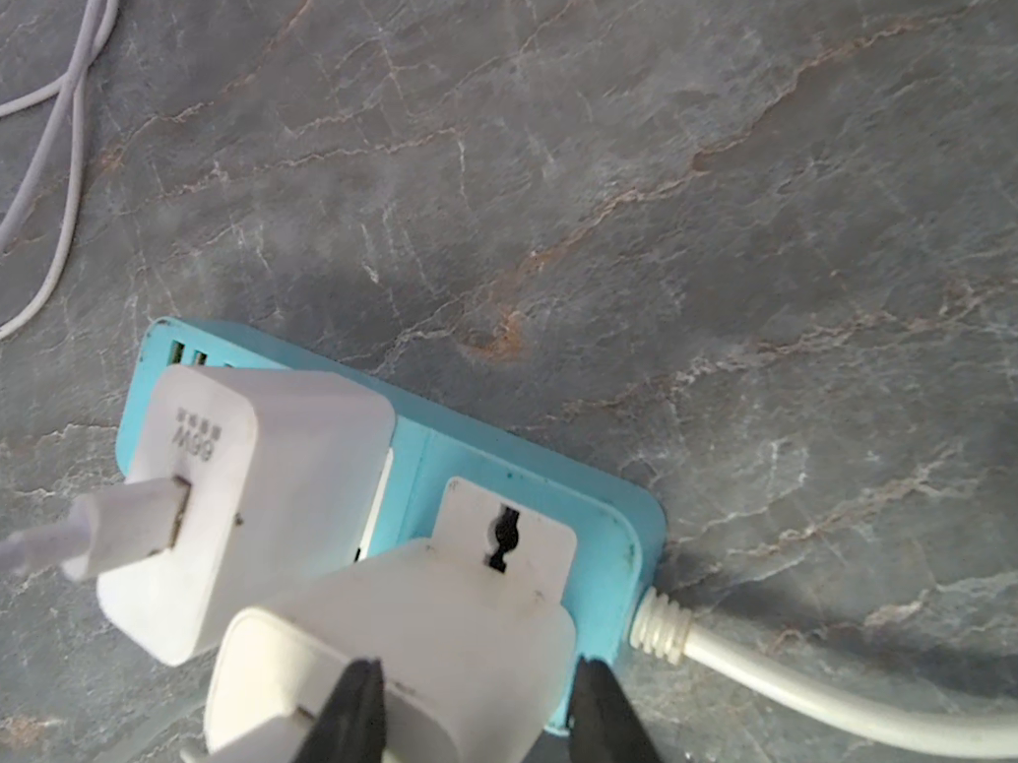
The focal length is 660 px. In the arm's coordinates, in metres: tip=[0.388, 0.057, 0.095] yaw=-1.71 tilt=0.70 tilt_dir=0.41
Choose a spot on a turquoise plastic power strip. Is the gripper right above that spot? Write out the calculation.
Turquoise plastic power strip: pixel (606, 509)
Going straight down, the gripper lands at: (481, 698)
Error right in the image ≈ 0.008 m
Error up in the image ≈ 0.020 m
Image right, in the arm's axes = (cos(yaw), sin(yaw)) = (cos(-1.71), sin(-1.71)) = (-0.139, -0.990)
Image up, in the arm's axes = (-sin(yaw), cos(yaw)) = (0.990, -0.139)
Move = error right · image right + error up · image up = 0.008 · (-0.139, -0.990) + 0.020 · (0.990, -0.139) = (0.019, -0.011) m
Target = tip + move = (0.388, 0.057) + (0.019, -0.011) = (0.407, 0.046) m
Distance to move = √(0.019² + (-0.011)²) = 0.022 m
Lined up (within 0.02 m)? 0.022 ≥ 0.02, so no
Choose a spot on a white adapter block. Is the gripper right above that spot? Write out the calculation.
White adapter block: pixel (469, 632)
Going straight down, the gripper lands at: (481, 698)
Error right in the image ≈ -0.010 m
Error up in the image ≈ 0.004 m
Image right, in the arm's axes = (cos(yaw), sin(yaw)) = (cos(-1.71), sin(-1.71)) = (-0.139, -0.990)
Image up, in the arm's axes = (-sin(yaw), cos(yaw)) = (0.990, -0.139)
Move = error right · image right + error up · image up = -0.010 · (-0.139, -0.990) + 0.004 · (0.990, -0.139) = (0.005, 0.009) m
Target = tip + move = (0.388, 0.057) + (0.005, 0.009) = (0.393, 0.066) m
Distance to move = √(0.005² + 0.009²) = 0.010 m
Lined up (within 0.02 m)? 0.010 < 0.02, so yes
